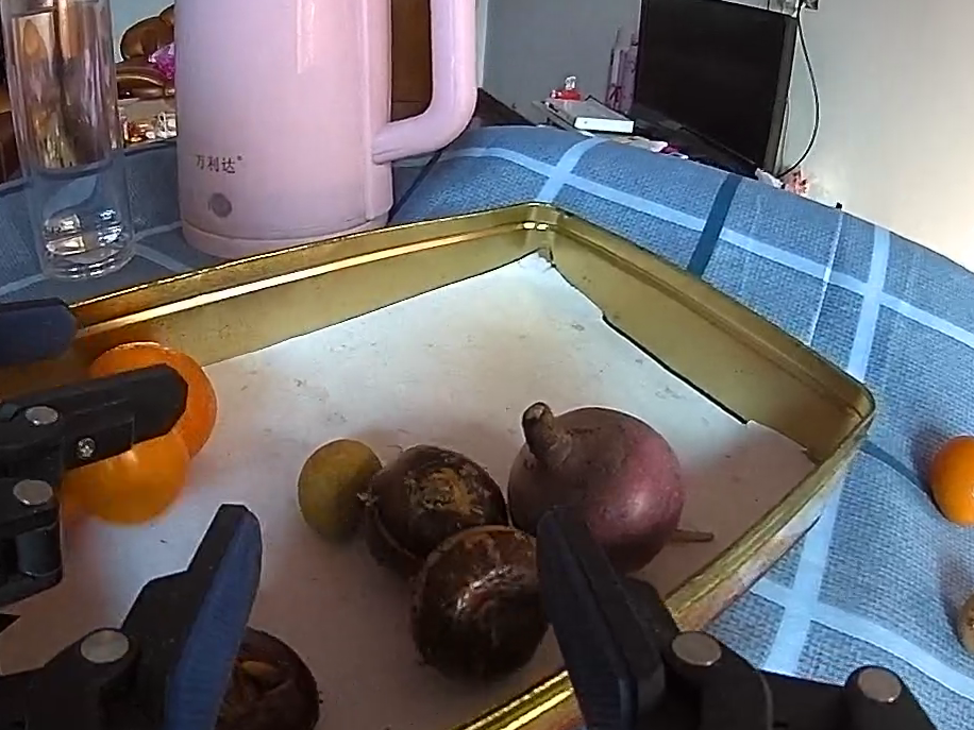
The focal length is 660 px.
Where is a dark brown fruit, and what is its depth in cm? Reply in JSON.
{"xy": [479, 620], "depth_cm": 13.9}
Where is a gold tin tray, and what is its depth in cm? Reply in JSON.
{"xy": [756, 370], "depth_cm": 23.5}
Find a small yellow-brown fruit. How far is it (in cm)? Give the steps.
Pixel: (336, 475)
Edge pixels: (318, 533), (350, 439)
Apparent size = √((350 - 318)² + (533 - 439)²) = 99 px
True size ≈ 3.0 cm
Distance = focal length × true size / apparent size = 660 × 3.0 / 99 = 20.0 cm
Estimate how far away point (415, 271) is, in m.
0.302
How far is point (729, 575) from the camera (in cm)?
14.0
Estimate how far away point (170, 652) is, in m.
0.073
